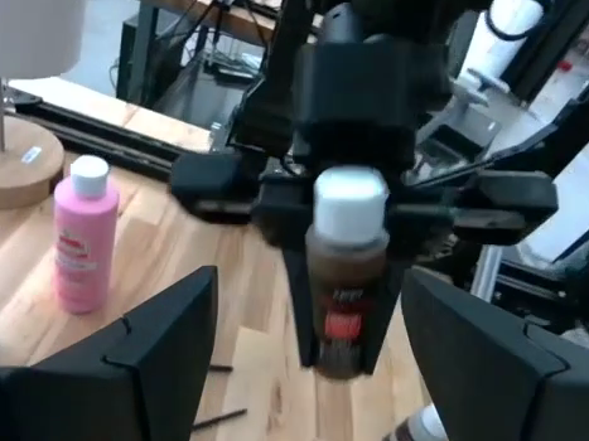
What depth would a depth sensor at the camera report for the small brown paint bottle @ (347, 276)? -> About 161 millimetres.
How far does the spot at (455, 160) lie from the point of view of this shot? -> About 2179 millimetres.
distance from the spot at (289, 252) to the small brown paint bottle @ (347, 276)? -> About 43 millimetres.
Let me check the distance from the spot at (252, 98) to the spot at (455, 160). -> About 1931 millimetres.
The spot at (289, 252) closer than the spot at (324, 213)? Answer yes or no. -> No.
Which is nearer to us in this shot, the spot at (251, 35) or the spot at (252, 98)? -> The spot at (252, 98).
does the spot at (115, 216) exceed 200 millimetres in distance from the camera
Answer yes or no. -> Yes.
